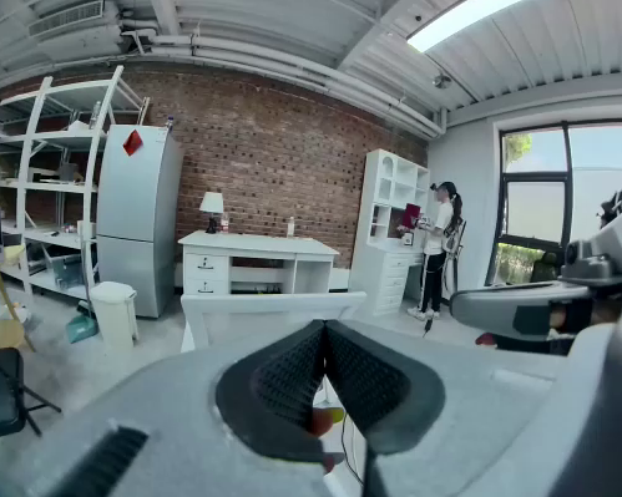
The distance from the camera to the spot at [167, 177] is 4.2 ft.
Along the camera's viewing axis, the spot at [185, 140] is 5.1 ft out.
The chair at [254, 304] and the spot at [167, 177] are 5.1 ft apart.
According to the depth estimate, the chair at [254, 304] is 1.3 ft from the camera.
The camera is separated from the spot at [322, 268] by 5.7 ft.
